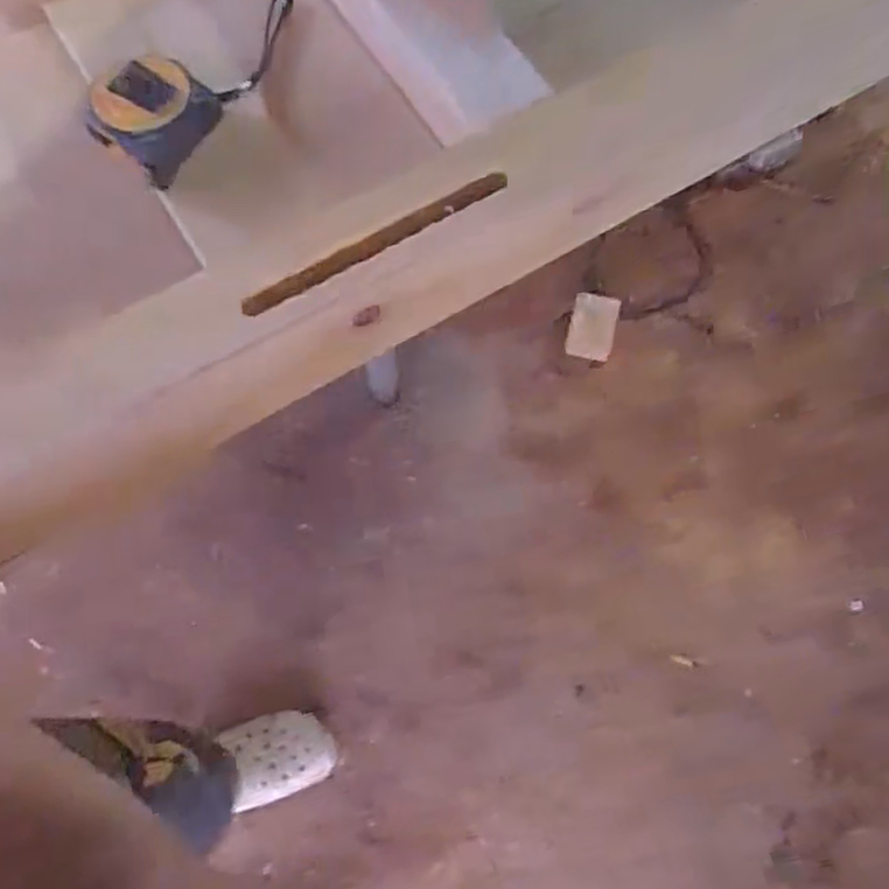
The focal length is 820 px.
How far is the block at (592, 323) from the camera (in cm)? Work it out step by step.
Edge pixels: (599, 294), (585, 360)
True size ≈ 11.6 cm
Size in pixels = sqrt((599 - 585)^2 + (360 - 294)^2) = 67 px
Distance from the camera = focal length * true size / size in pixels = 820 * 11.6 / 67 = 142.0 cm
